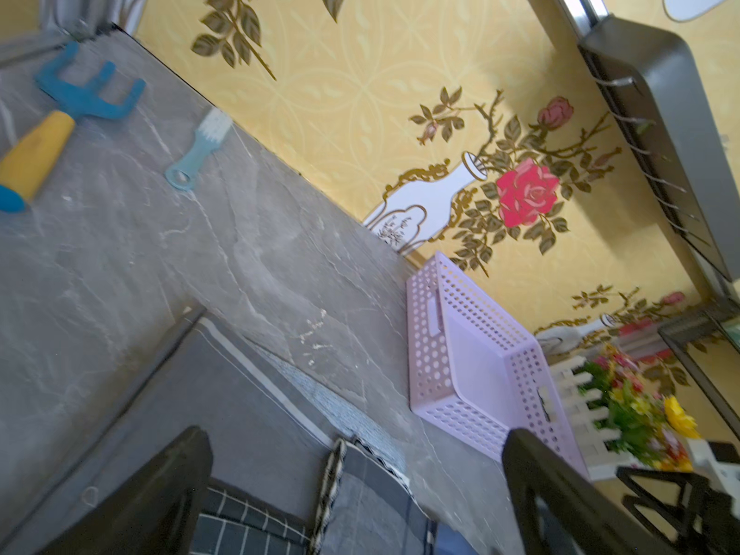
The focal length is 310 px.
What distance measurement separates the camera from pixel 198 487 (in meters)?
0.089

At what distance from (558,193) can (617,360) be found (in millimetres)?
379

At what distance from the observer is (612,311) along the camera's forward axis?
2.572 feet

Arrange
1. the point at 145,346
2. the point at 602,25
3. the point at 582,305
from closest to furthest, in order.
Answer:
the point at 145,346
the point at 602,25
the point at 582,305

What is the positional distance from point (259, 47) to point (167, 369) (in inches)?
16.09

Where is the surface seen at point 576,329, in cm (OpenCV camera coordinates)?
(52.7, 12.4, 83.0)

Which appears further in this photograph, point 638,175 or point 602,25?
point 638,175

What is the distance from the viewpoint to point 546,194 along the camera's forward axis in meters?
0.574

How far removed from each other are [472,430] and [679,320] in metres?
0.690

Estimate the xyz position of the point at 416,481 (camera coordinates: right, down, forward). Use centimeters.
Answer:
(5.2, 22.1, 36.9)

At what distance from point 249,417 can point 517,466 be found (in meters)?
0.226

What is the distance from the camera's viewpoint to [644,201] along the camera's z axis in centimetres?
58.4

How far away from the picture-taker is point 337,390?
1.151 feet

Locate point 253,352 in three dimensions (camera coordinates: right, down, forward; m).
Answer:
(-0.104, 0.062, 0.271)

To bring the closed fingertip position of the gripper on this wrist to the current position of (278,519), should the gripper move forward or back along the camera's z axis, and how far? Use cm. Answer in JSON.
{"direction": "forward", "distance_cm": 12.8}

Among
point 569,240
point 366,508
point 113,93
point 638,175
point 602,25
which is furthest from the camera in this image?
point 569,240

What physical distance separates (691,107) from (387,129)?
0.342 metres

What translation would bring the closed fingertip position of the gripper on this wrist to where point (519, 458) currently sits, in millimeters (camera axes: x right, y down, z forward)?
(48, 0, -4)

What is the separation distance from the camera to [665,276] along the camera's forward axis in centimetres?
70.5

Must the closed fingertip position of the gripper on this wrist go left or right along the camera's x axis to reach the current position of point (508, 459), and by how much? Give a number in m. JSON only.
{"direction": "right", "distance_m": 0.047}

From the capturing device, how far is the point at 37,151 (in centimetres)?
22.5

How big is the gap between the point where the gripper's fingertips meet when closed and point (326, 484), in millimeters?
207

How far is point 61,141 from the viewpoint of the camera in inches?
9.65

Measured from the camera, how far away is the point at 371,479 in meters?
0.287

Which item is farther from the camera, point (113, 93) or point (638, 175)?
point (638, 175)

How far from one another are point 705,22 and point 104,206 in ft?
2.335
